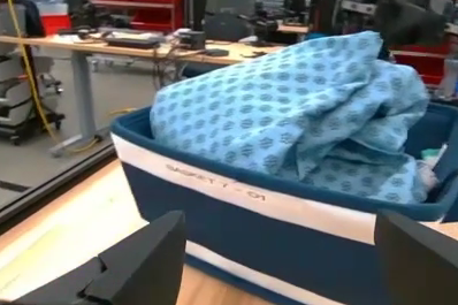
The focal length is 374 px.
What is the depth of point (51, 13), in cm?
224.2
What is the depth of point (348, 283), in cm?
25.4
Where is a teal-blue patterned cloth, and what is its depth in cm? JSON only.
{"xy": [299, 105], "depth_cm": 28.4}
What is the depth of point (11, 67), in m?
2.39
